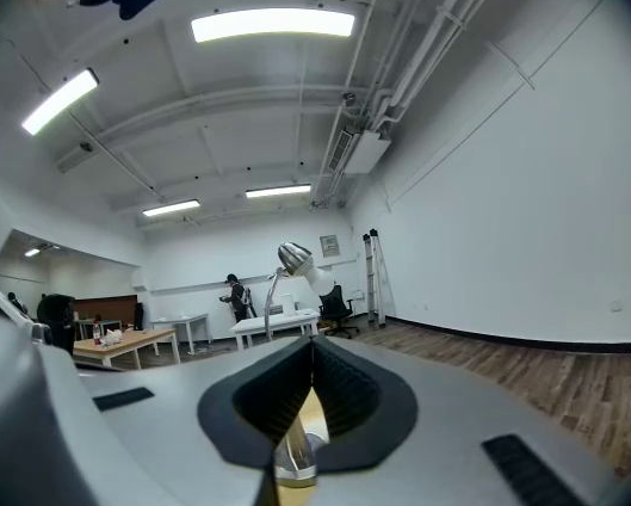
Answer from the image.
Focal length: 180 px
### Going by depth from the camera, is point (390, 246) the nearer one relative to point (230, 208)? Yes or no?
Yes

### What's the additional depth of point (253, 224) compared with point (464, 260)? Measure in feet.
Depth difference is 9.1 ft.

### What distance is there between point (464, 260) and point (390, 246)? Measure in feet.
5.1 ft or so.

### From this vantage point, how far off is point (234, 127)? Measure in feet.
7.7 ft, roughly.

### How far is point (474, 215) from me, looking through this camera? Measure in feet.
Close to 5.3 ft.

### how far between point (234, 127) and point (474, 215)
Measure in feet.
Roughly 11.6 ft in a straight line.

